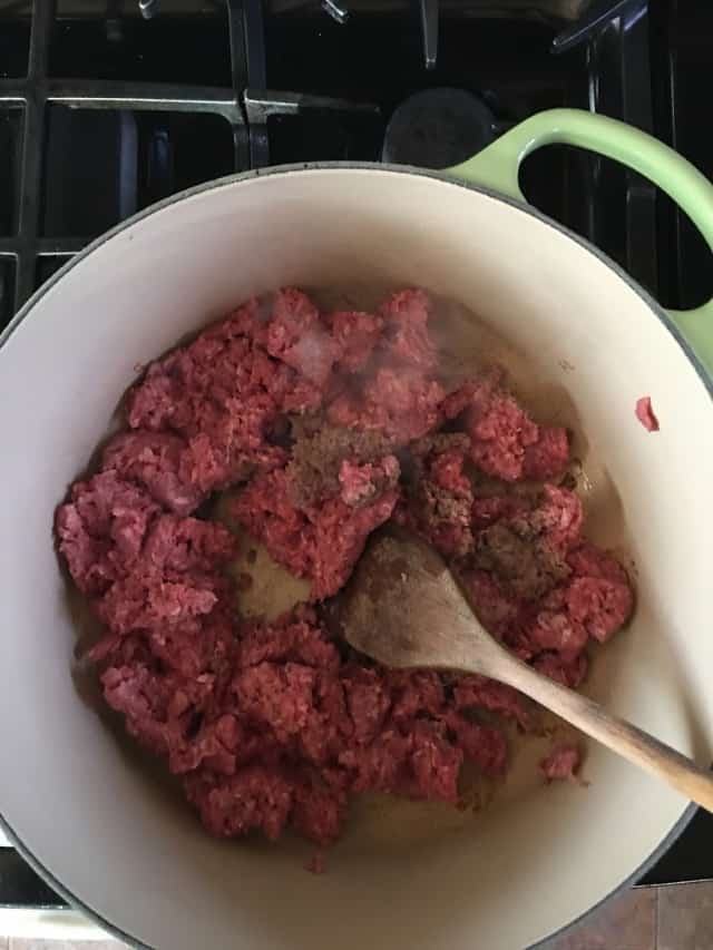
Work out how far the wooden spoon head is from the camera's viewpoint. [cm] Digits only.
59.7
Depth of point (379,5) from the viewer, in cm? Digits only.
60.4
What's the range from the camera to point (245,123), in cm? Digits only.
58.8
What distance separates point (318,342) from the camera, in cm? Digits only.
62.0
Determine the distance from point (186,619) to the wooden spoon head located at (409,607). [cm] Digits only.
9.1
